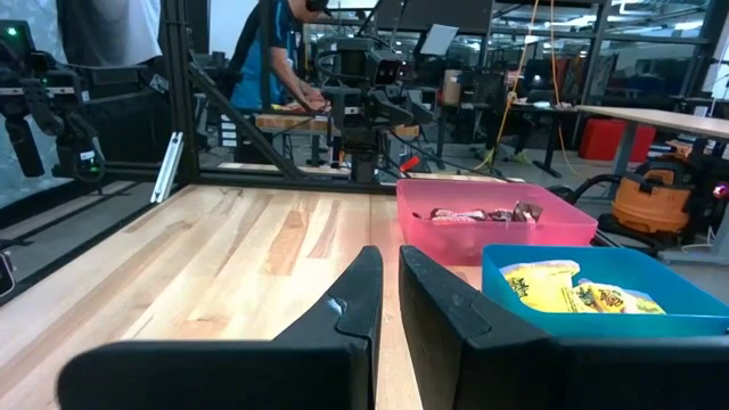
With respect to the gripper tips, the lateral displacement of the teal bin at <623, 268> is 11 in right.
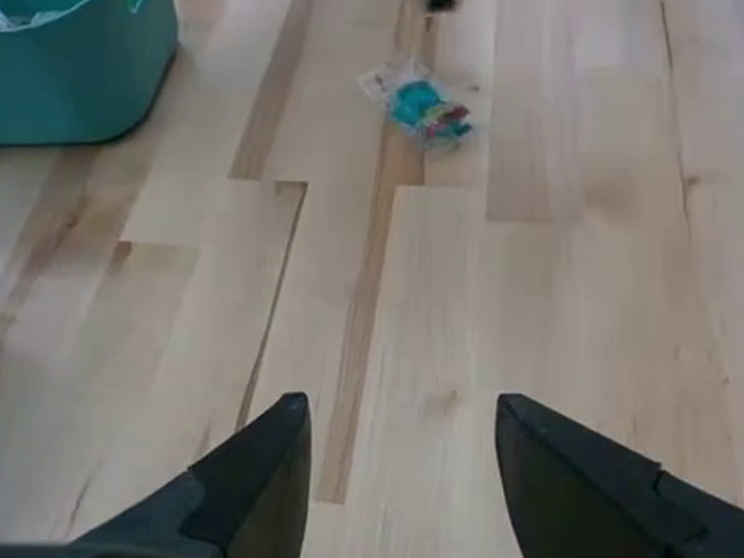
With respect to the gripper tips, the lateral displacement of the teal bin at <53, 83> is 6 in left.
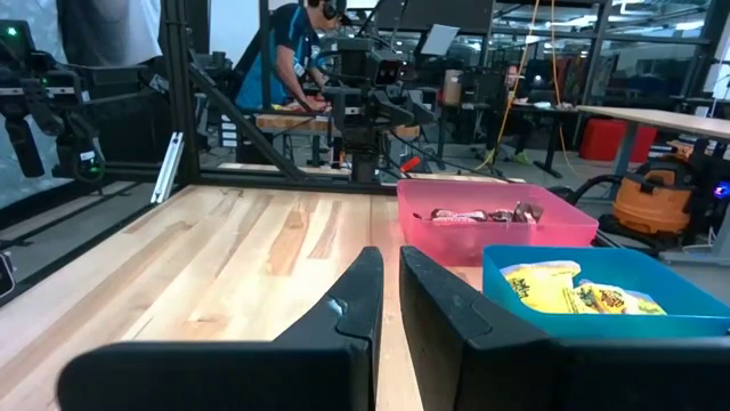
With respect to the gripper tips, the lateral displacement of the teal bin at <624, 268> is 11 in right.
